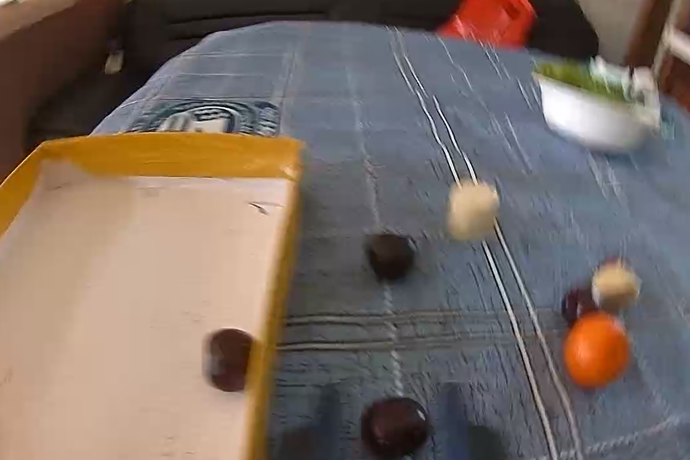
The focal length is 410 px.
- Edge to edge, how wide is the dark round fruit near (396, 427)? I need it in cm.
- 3.0 cm.
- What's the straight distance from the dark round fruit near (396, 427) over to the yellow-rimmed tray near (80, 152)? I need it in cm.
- 30.1 cm.
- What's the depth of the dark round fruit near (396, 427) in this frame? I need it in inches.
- 6.2 in.
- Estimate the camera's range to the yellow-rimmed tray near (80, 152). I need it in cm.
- 23.7 cm.
